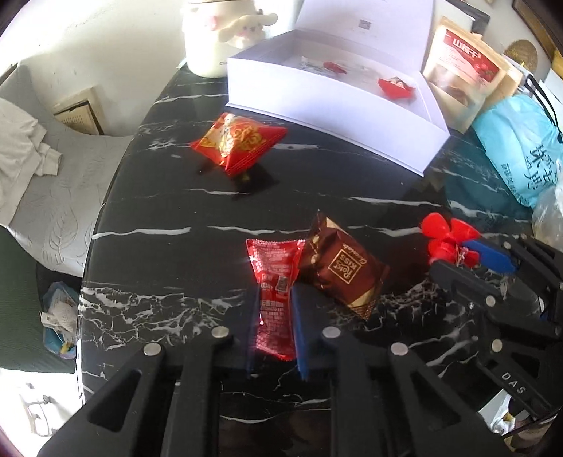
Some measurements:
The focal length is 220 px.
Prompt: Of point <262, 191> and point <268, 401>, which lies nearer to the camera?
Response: point <268, 401>

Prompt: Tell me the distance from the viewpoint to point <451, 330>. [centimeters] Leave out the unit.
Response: 12.5

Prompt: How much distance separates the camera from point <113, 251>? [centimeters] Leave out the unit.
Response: 12.9

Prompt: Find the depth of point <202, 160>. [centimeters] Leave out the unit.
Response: 17.4

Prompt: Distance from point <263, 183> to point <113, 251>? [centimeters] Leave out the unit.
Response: 12.6

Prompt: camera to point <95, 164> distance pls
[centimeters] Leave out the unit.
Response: 49.5

